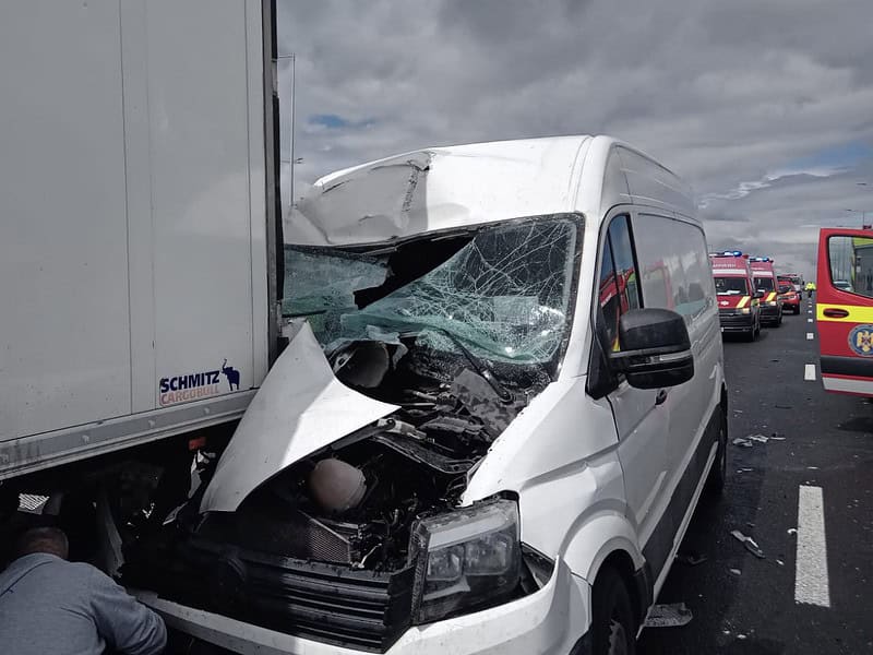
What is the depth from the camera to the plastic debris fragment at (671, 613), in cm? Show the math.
Edge pixels: (645, 619), (693, 615)
True size parallel to the image plane: about 25.9 cm
Size in the image = sqrt((693 - 645)^2 + (619 - 615)^2) = 48 px
Focal length: about 650 px
Distance = focal length * true size / size in the image = 650 * 25.9 / 48 = 350.7 cm
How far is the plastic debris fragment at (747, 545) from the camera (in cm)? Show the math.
Edge pixels: (734, 529), (764, 557)
True size parallel to the image plane: about 29.5 cm
Size in the image = sqrt((764 - 734)^2 + (557 - 529)^2) = 41 px
Distance = focal length * true size / size in the image = 650 * 29.5 / 41 = 467.7 cm
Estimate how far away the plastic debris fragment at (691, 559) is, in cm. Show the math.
Edge pixels: (676, 557), (707, 560)
True size parallel to the image plane: about 21.3 cm
Size in the image = sqrt((707 - 676)^2 + (560 - 557)^2) = 31 px
Distance = focal length * true size / size in the image = 650 * 21.3 / 31 = 446.6 cm
